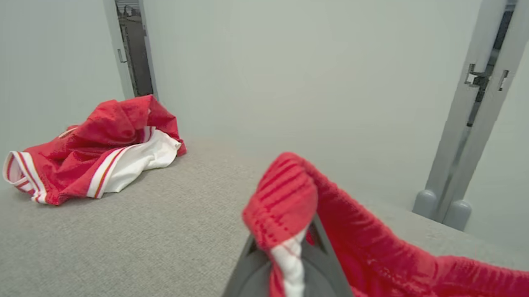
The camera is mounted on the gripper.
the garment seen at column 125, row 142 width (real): 9.5 cm
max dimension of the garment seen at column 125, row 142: 21.6 cm
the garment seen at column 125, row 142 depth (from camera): 42.3 cm
